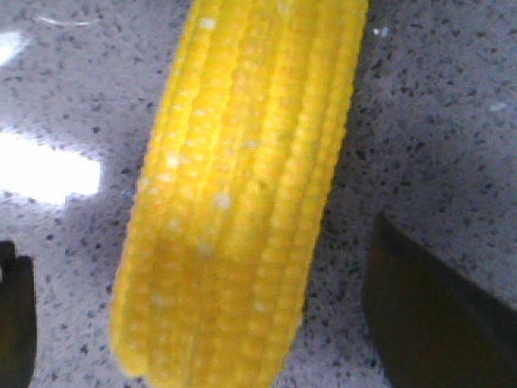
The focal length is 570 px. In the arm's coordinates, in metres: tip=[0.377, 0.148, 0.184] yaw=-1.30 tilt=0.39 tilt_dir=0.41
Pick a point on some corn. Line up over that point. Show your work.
Corn: at (233, 184)
Where the gripper would land: (204, 257)
Error right in the picture ≈ 0.008 m
Error up in the picture ≈ 0.018 m
Picture right, in the arm's axes = (cos(yaw), sin(yaw)) = (cos(-1.30), sin(-1.30)) = (0.267, -0.964)
Picture up, in the arm's axes = (-sin(yaw), cos(yaw)) = (0.964, 0.267)
Move = error right × picture right + error up × picture up = 0.008 × (0.267, -0.964) + 0.018 × (0.964, 0.267) = (0.019, -0.003) m
Target = tip + move = (0.377, 0.148) + (0.019, -0.003) = (0.396, 0.145) m
Length of the move = √(0.019² + (-0.003)²) = 0.019 m
Lined up to begin with (within 0.02 m)? 0.019 < 0.02, so yes
